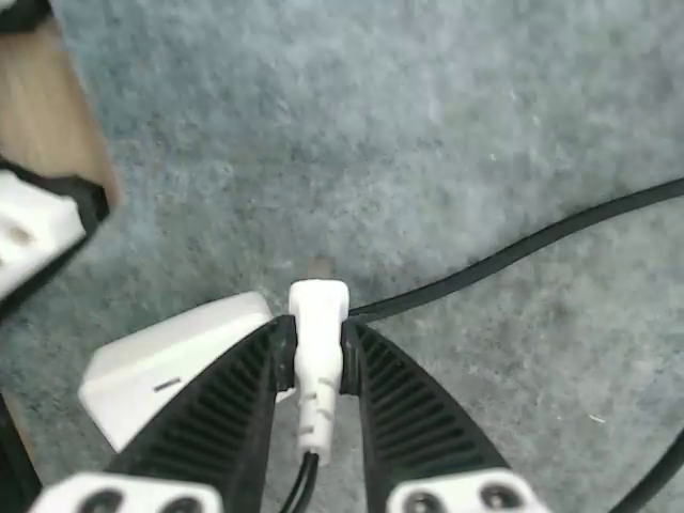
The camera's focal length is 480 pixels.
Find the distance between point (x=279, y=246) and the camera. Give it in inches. It's about 5.0 inches away.
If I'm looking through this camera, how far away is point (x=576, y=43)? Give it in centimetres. About 10.9 centimetres from the camera.
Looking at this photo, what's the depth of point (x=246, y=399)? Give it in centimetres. 9.8 centimetres from the camera.
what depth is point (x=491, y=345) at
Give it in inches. Close to 5.5 inches.
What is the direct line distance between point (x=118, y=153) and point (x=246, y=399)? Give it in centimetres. About 6.7 centimetres, straight-line.
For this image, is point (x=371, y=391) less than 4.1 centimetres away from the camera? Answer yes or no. no
